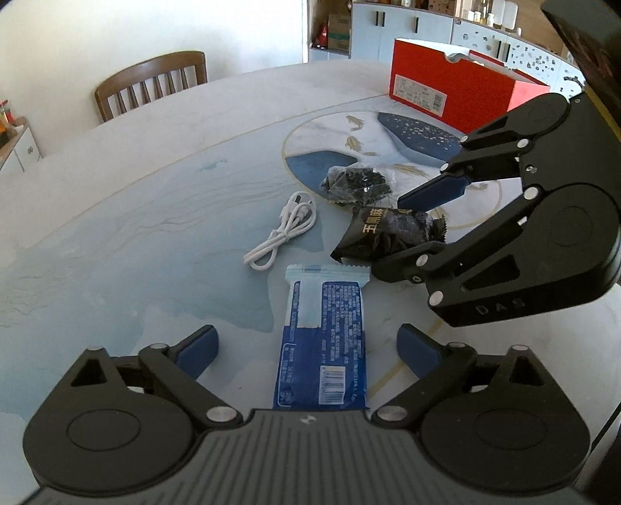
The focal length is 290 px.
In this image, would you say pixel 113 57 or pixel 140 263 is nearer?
pixel 140 263

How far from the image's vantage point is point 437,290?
0.115 meters

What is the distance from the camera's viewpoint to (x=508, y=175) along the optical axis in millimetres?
134

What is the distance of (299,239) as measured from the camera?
0.681 feet

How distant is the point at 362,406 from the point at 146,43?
125.0cm

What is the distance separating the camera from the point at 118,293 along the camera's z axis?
0.577ft

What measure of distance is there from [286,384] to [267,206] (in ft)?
0.486

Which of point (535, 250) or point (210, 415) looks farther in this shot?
point (535, 250)

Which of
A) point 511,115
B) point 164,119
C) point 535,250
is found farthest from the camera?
point 164,119

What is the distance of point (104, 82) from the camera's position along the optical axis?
0.693 metres

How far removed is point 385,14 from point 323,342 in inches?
104.78

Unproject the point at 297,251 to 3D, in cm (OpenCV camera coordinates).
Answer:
(-0.7, -0.6, 20.1)

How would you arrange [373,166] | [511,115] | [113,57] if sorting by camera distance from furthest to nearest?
[113,57]
[373,166]
[511,115]

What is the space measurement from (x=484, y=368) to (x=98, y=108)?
1260mm

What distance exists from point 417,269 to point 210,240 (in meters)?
0.146

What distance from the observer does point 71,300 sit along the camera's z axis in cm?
16.9

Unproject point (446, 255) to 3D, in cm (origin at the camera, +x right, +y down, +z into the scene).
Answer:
(6.2, -0.2, 11.9)

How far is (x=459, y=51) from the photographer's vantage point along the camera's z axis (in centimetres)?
43.4

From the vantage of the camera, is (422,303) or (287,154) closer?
(422,303)

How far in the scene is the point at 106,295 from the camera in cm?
17.4

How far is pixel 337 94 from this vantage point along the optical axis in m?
0.422

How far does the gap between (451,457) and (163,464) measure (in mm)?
55

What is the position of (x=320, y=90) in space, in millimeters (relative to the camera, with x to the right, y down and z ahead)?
(22, -290, 438)
